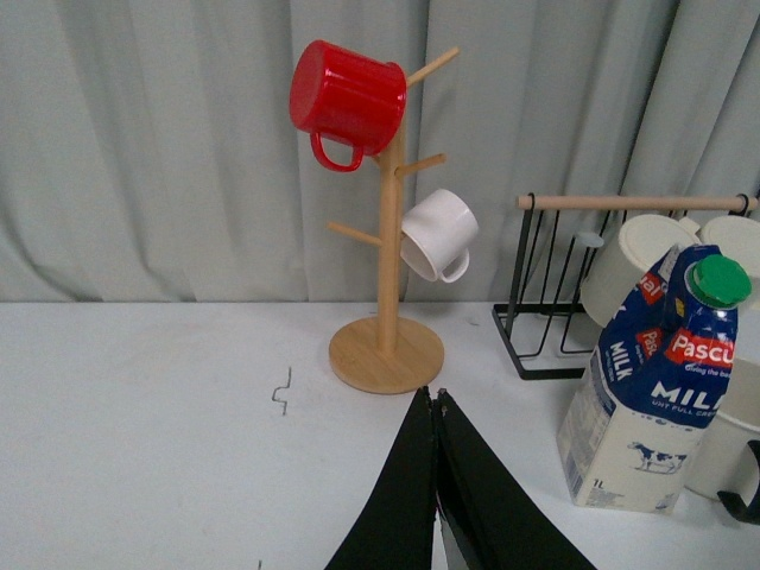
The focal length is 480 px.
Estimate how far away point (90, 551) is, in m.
0.331
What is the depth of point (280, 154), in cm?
49.5
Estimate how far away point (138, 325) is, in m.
0.574
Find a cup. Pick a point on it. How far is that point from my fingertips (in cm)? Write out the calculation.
Where the fingertips would meet: at (421, 392), depth ≈ 10.2 cm
Cup: at (347, 95), depth ≈ 34.0 cm
Forward = object depth - fingertip depth = 34.0 - 10.2 = 23.8 cm
Right of the fingertips ≈ -3.2 cm
Down from the fingertips ≈ -16.3 cm
Straight-line distance = √(forward² + right² + down²) = √(23.8² + (-3.2)² + (-16.3)²) = 29.0 cm
